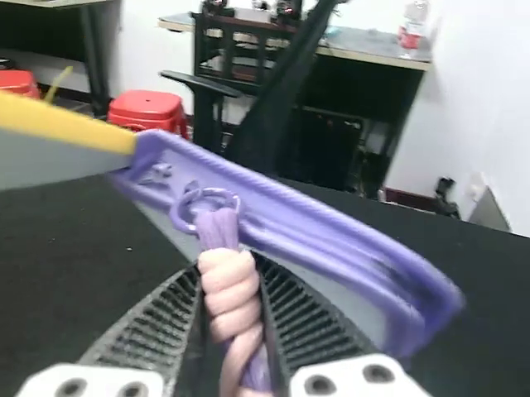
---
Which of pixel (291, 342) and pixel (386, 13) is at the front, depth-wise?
pixel (291, 342)
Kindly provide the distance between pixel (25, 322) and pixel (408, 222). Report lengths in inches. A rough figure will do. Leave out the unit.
15
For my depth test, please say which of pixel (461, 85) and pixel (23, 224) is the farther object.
pixel (461, 85)
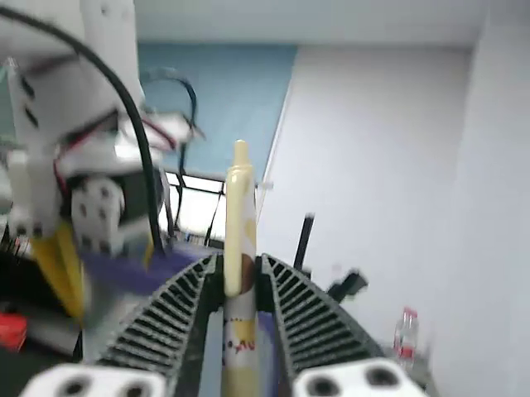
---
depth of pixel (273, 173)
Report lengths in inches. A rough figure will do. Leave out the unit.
83
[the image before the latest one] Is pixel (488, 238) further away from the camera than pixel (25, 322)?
Yes
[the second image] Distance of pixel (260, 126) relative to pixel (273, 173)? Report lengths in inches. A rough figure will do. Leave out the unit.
12
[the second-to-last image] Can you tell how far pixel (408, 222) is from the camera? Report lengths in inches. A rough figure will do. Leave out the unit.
17
